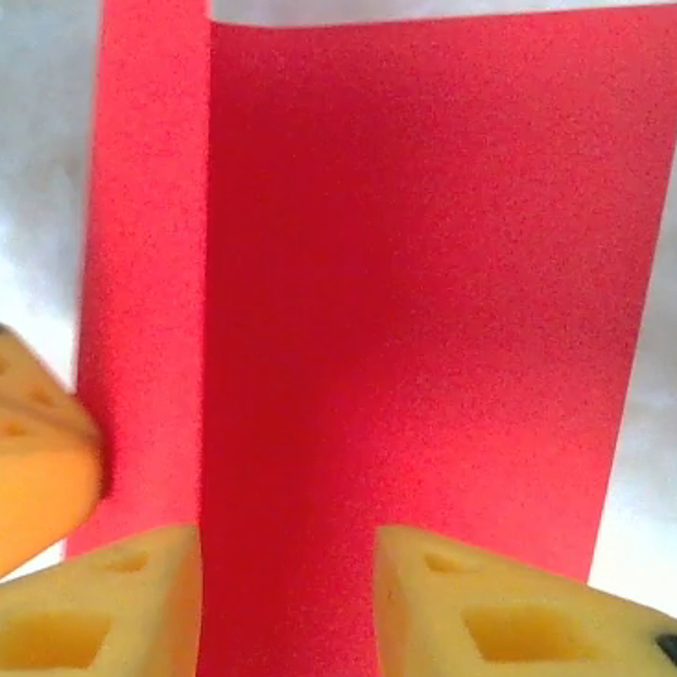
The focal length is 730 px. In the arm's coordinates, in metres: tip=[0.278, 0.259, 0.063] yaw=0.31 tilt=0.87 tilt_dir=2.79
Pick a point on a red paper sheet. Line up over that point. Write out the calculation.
Red paper sheet: pixel (371, 238)
Spot straight below the gripper: (489, 486)
Gap right in the picture: about -0.025 m
Gap up in the picture: about 0.048 m
Picture right, in the arm's axes = (cos(yaw), sin(yaw)) = (cos(0.31), sin(0.31)) = (0.952, 0.305)
Picture up, in the arm's axes = (-sin(yaw), cos(yaw)) = (-0.305, 0.952)
Move = gap right * picture right + gap up * picture up = -0.025 * (0.952, 0.305) + 0.048 * (-0.305, 0.952) = (-0.038, 0.038) m
Target = tip + move = (0.278, 0.259) + (-0.038, 0.038) = (0.240, 0.297) m
Length of the move = sqrt((-0.038)^2 + 0.038^2) = 0.054 m
Lined up before moving (within 0.02 m)? 0.054 >= 0.02, so no
